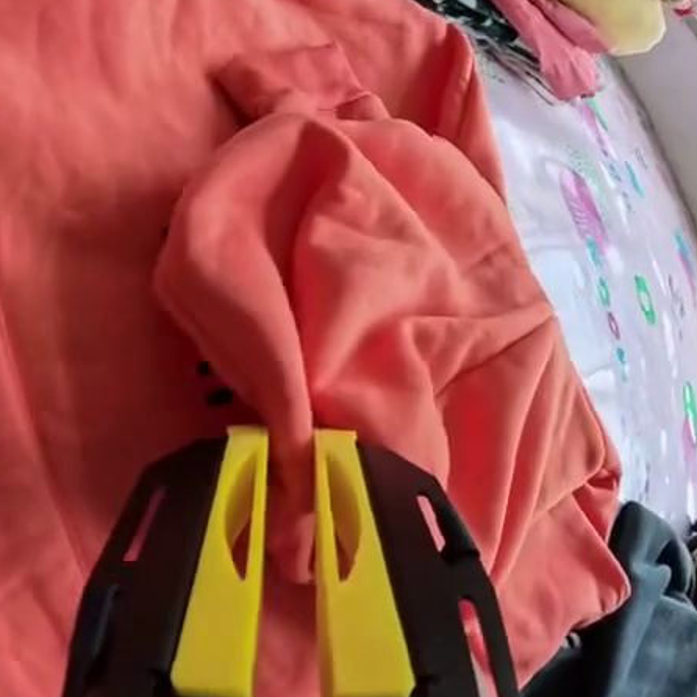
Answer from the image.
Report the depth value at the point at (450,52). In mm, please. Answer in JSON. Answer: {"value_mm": 386}
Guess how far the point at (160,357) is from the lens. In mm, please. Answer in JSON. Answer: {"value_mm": 212}
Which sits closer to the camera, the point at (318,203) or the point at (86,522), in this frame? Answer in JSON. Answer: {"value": "point at (86,522)"}
